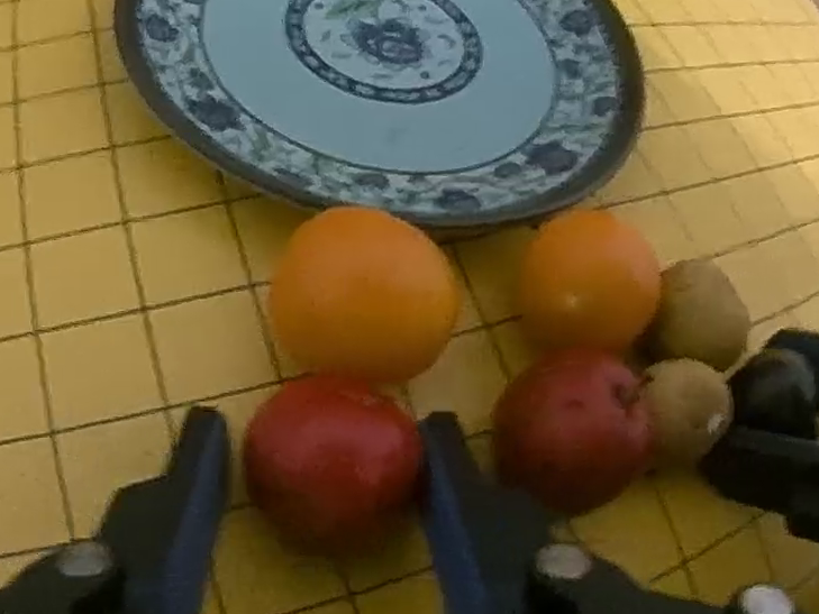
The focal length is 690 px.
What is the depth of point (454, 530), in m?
0.088
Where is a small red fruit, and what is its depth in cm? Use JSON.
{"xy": [334, 456], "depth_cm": 10.1}
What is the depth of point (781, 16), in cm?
24.3
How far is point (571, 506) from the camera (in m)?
0.112
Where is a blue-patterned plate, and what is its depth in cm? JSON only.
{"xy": [346, 35], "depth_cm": 18.5}
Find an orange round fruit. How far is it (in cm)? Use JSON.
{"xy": [365, 299], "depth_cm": 11.6}
